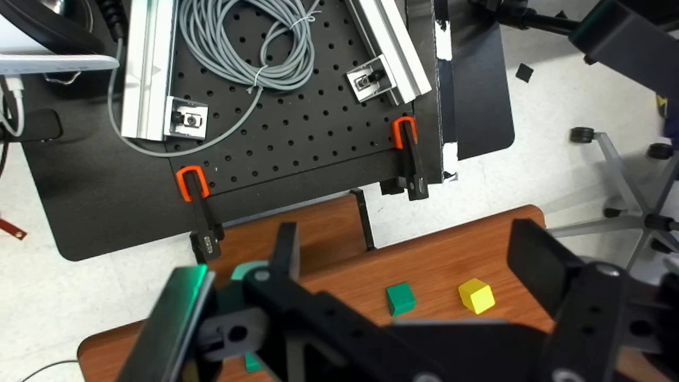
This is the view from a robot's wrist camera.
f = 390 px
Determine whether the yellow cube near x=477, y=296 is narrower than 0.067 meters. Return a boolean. True
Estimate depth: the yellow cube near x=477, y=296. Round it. Somewhere near 49 centimeters.
